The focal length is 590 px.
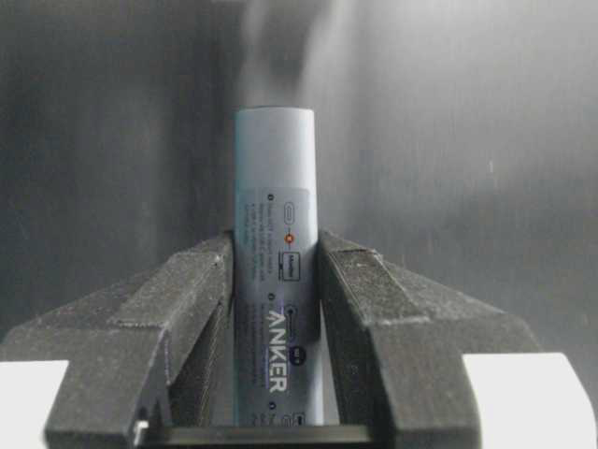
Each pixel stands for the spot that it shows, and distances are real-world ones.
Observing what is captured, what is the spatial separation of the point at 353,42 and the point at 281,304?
0.590 ft

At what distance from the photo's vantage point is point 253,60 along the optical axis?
0.280m

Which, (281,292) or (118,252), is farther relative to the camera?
(118,252)

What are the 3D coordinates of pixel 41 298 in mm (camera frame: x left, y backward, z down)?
(99, -238, 31)

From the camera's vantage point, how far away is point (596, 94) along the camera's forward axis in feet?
0.946

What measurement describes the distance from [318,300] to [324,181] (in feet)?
0.384

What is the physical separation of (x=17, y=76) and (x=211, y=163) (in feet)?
0.323

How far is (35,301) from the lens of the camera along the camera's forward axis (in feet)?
0.779

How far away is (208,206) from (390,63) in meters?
0.112

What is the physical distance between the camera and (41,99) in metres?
0.266

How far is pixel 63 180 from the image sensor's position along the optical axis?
254 millimetres

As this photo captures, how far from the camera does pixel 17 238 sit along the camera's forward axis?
24.6 centimetres

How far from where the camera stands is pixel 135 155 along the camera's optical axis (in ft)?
0.854

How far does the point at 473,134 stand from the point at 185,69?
0.137m

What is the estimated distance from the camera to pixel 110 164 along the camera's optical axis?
0.258 metres

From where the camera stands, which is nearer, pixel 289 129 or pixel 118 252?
pixel 289 129

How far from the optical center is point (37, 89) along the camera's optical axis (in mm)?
268

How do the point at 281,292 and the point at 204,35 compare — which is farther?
the point at 204,35

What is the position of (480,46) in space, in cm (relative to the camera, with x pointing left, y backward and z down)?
(-9.5, -29.2, -8.6)

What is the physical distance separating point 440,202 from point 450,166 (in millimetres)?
18

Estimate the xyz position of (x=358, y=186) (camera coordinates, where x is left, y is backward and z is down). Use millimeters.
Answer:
(-31, -263, -15)
